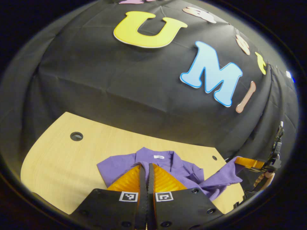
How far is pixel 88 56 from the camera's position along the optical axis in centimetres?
36.0

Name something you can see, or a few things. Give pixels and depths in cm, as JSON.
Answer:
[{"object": "wooden table", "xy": [70, 163], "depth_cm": 22.1}, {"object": "purple collared garment", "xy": [166, 161], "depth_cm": 42.9}]

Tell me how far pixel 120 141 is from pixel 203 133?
1.801 ft

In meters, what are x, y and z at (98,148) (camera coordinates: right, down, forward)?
(-0.218, 0.153, 0.349)

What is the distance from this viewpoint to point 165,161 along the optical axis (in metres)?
0.430

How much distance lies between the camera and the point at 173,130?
0.603 metres

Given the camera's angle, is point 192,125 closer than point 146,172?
No

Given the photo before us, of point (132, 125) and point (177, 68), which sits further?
point (132, 125)

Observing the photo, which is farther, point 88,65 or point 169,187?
point 88,65

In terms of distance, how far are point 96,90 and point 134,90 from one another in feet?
0.650

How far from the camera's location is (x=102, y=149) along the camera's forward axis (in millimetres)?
354

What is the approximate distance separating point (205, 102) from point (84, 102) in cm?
67.9

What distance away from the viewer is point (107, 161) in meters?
0.302

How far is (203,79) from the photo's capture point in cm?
47.0

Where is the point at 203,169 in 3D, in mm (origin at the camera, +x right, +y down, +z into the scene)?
(303, 358, 467)

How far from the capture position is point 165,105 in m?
0.519

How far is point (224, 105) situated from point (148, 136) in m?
0.523

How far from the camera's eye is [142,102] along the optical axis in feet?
1.647
